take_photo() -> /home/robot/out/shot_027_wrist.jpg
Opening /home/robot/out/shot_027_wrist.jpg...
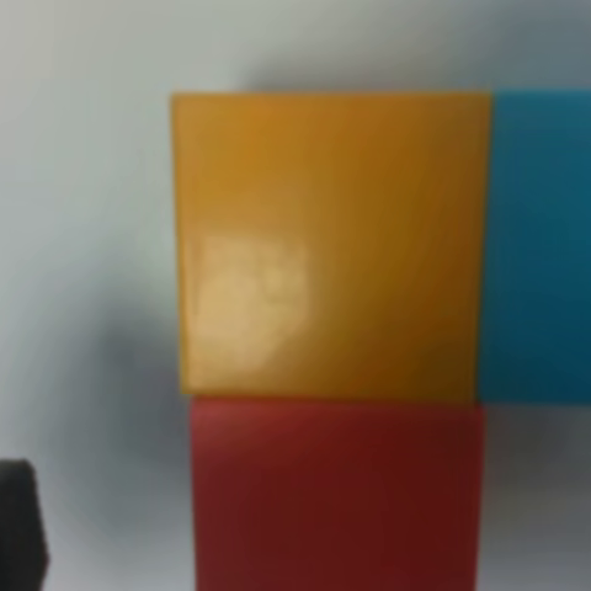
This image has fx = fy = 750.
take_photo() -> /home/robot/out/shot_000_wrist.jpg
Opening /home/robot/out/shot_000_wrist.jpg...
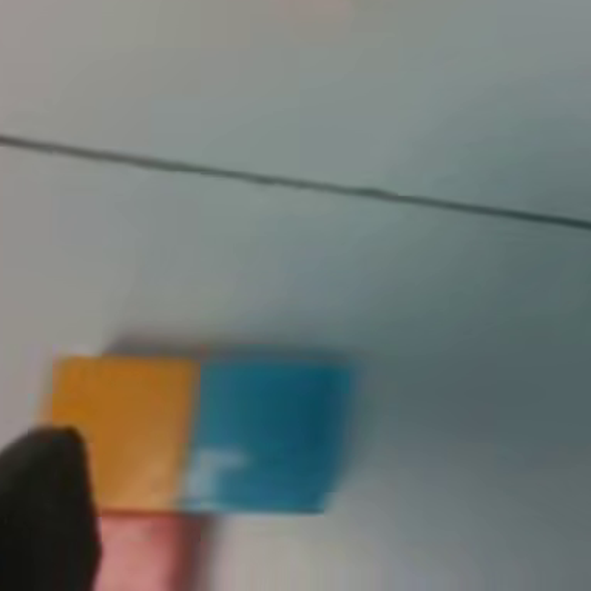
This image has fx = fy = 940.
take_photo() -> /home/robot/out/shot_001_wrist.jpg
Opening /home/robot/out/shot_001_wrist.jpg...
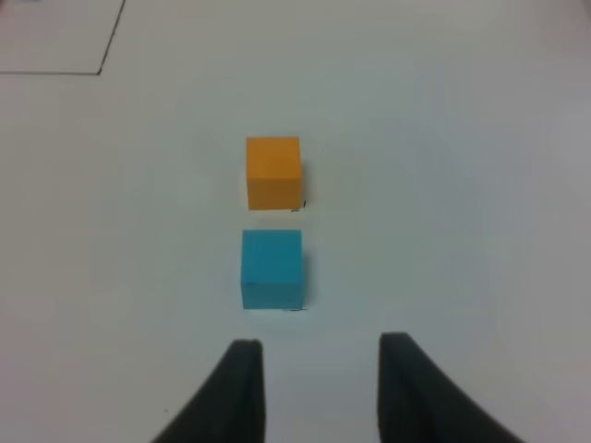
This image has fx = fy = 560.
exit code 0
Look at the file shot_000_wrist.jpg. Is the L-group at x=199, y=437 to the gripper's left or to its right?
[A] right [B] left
[B]
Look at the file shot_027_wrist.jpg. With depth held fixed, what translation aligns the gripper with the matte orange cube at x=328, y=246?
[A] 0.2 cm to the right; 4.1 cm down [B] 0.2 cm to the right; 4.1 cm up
[B]
